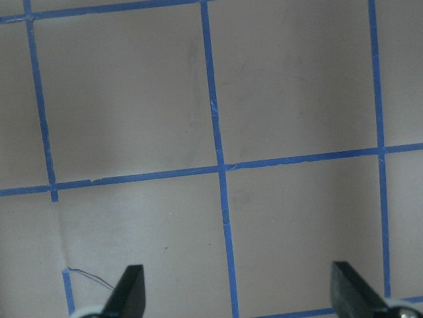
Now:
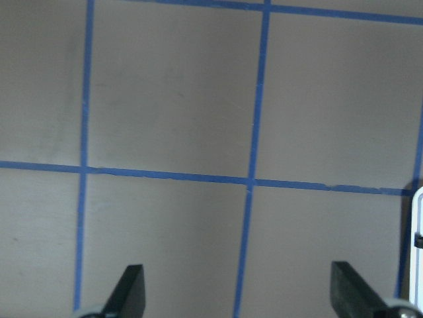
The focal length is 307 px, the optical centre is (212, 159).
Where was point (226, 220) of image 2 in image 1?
[363, 192]
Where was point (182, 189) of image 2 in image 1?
[317, 170]
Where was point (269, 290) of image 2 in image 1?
[414, 251]
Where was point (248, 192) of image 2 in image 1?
[380, 161]
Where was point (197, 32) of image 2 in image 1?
[309, 17]
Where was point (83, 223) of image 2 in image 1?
[228, 220]
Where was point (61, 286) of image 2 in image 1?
[215, 285]
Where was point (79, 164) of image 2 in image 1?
[217, 163]
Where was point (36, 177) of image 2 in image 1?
[177, 184]
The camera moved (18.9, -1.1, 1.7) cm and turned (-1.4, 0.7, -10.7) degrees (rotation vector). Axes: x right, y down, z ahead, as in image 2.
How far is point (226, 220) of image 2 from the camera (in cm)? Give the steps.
Match in image 1: (363, 192)
Lens distortion: small
With the camera's turn undone = (363, 192) rotated by (1.4, -0.7, 10.7) degrees = (350, 211)
Parallax in x = 350 - 226 = 124 px
Pixels from centre = 350 - 212 = 138 px
Depth = (focal length × move right - pixels from centre × move ahead) / parallax = (307 × 18.9 - 138 × 1.7) / 124 = (5802.3 - 234.6) / 124 = 5567.7 / 124 = 44.9 cm
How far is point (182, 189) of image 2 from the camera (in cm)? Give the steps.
Match in image 1: (317, 170)
Lens distortion: small
With the camera's turn undone = (317, 170) rotated by (1.4, -0.7, 10.7) degrees = (310, 181)
Parallax in x = 310 - 182 = 128 px
Pixels from centre = 310 - 212 = 98 px
Depth = (focal length × move right - pixels from centre × move ahead) / parallax = (307 × 18.9 - 98 × 1.7) / 128 = (5802.3 - 166.6) / 128 = 5635.7 / 128 = 44.0 cm
